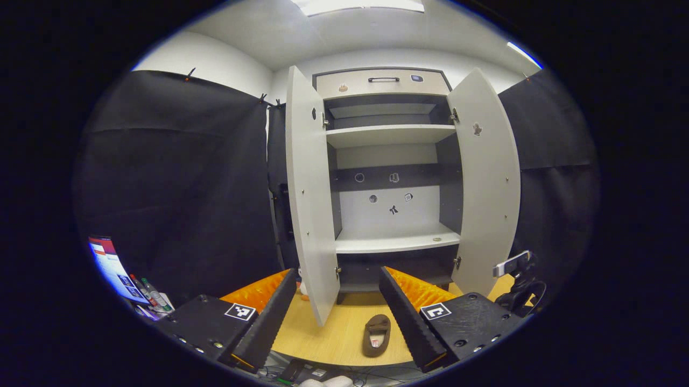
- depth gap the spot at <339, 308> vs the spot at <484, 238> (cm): 23.7
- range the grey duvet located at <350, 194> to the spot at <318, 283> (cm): Not in view.
